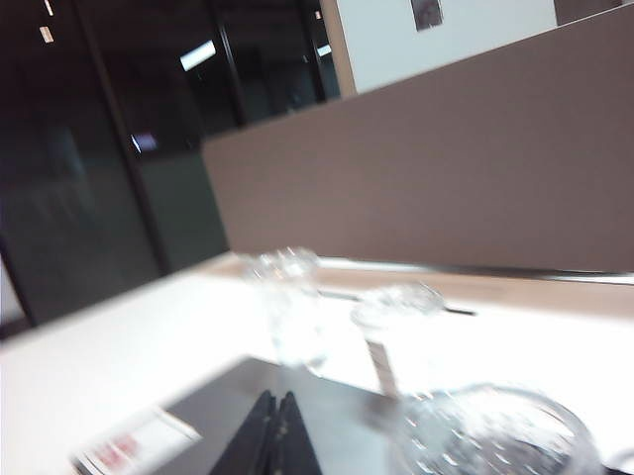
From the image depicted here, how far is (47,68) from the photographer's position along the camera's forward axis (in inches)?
105.95

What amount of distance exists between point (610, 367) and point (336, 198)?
1.780 feet

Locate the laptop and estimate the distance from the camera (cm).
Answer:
[327, 415], 43.9 cm

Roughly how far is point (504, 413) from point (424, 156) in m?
0.53

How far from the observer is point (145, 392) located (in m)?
0.61

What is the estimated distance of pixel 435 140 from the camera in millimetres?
685

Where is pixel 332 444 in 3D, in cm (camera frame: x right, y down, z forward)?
(0.8, 18.2, 39.5)

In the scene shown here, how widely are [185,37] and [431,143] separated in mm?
3081

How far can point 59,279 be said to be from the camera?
2774 mm

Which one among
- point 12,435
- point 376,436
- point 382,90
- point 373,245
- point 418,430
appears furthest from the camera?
point 373,245

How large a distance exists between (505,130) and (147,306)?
2.660ft

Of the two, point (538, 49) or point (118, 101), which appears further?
point (118, 101)

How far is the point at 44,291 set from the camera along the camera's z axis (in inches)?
107.03

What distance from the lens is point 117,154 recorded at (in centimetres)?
297.6

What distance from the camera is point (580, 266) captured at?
2.031 feet

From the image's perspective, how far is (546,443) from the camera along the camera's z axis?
206 mm

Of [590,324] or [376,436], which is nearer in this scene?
[376,436]

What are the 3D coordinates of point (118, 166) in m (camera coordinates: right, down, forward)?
(-1.346, -0.458, 2.982)
